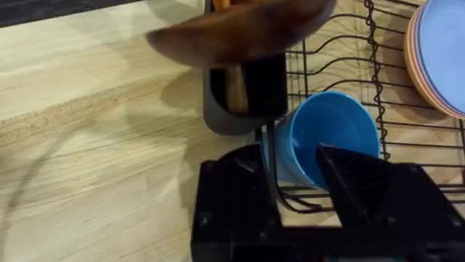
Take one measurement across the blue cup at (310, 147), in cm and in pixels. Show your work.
Physical span ≈ 8.5 cm
Endpoints: (277, 169), (367, 112)
Span in pixels = sqrt((367 - 277)^2 + (169 - 112)^2) = 107 px
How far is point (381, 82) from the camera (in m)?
0.38
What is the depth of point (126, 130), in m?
0.27
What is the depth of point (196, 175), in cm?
28.4
